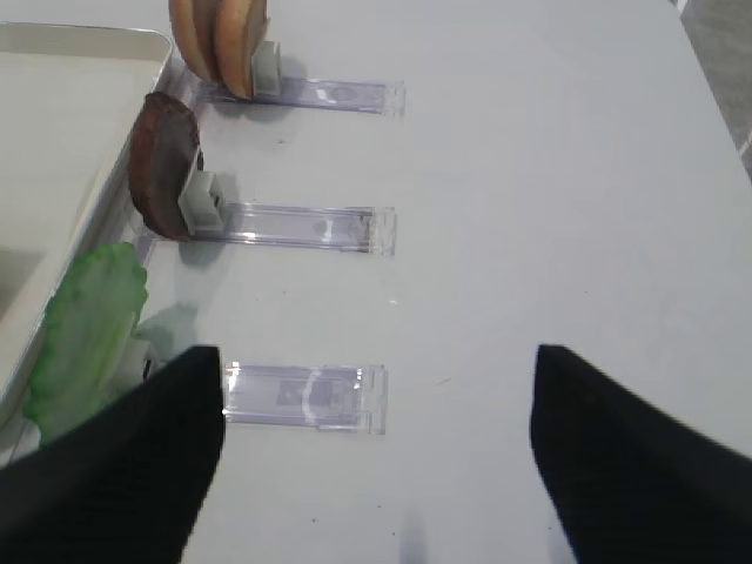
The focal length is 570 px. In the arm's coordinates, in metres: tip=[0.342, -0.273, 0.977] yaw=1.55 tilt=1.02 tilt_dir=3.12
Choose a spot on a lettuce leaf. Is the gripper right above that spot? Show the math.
Lettuce leaf: pixel (88, 330)
Going straight down, the gripper lands at: (370, 559)
Error right in the picture ≈ -0.130 m
Error up in the picture ≈ 0.079 m
Picture right, in the arm's axes = (cos(yaw), sin(yaw)) = (cos(1.55), sin(1.55)) = (0.021, 1.000)
Picture up, in the arm's axes = (-sin(yaw), cos(yaw)) = (-1.000, 0.021)
Move = error right × picture right + error up × picture up = -0.130 × (0.021, 1.000) + 0.079 × (-1.000, 0.021) = (-0.082, -0.128) m
Target = tip + move = (0.342, -0.273) + (-0.082, -0.128) = (0.260, -0.401) m
Length of the move = √((-0.082)² + (-0.128)²) = 0.152 m
Lined up (within 0.02 m)? 0.152 ≥ 0.02, so no
